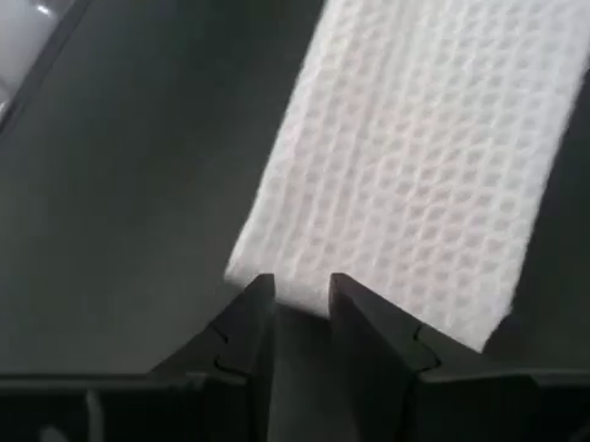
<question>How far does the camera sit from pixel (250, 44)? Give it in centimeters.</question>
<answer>The camera is 18.2 centimeters from pixel (250, 44).</answer>
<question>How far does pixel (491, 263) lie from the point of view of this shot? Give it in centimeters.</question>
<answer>Approximately 14.1 centimeters.</answer>
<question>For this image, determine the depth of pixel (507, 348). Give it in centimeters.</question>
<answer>I'd estimate 15.4 centimeters.</answer>
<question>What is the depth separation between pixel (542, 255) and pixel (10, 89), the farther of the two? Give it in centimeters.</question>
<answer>About 3.7 centimeters further away.</answer>
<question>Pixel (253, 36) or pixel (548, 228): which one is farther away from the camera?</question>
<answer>Pixel (253, 36) is the farther one.</answer>
